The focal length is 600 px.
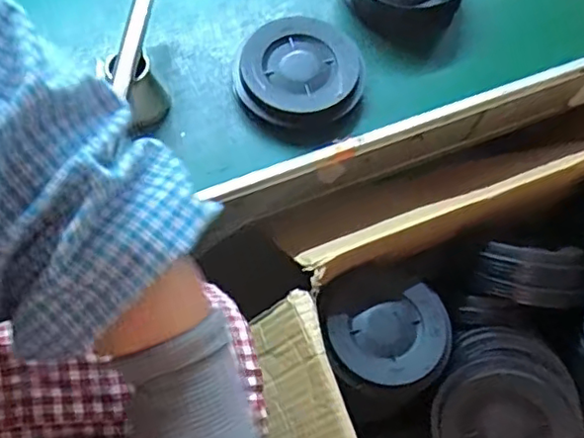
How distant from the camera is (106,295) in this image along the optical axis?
0.778 feet

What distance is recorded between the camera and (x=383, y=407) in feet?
2.027

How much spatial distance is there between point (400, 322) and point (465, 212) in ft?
0.405

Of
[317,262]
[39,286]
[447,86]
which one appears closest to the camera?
[39,286]

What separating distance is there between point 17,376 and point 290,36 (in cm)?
38.0

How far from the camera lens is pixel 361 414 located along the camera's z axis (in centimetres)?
62.0

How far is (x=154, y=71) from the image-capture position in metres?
0.547

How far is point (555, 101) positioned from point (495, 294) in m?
0.299

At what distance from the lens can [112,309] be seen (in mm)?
237

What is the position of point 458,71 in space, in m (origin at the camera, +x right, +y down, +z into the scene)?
(0.164, -0.146, 0.599)

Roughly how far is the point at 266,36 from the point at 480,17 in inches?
9.38

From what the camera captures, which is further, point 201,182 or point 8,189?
point 201,182

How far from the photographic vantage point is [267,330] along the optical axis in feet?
1.777

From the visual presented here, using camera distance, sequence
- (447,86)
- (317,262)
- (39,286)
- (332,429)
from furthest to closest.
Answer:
(447,86) → (317,262) → (332,429) → (39,286)

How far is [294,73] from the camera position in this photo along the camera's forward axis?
551mm

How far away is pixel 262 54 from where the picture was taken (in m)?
0.557

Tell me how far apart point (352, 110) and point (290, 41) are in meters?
0.091

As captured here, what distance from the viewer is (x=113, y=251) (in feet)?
0.774

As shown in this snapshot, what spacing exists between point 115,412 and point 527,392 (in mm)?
353

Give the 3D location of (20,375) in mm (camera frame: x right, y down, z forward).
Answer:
(-158, 91, 344)

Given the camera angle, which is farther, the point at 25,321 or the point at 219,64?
the point at 219,64

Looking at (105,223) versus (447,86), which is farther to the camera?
(447,86)

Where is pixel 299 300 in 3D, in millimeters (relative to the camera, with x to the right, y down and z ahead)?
(7, 70, 524)
